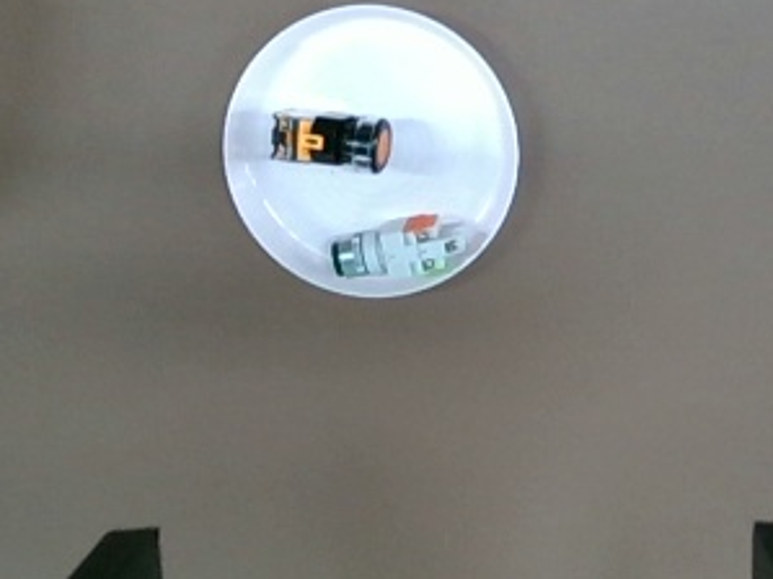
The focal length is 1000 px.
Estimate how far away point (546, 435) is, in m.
0.672
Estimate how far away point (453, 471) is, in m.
0.678
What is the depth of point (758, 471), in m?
0.673
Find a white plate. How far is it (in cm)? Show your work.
Position in the image: (370, 58)
Endpoints: (226, 151), (518, 151)
Apparent size = 518 - 226 = 292 px
Real size: about 18.2 cm
Depth = focal length * real size / apparent size = 1000 * 18.2 / 292 = 62.3 cm
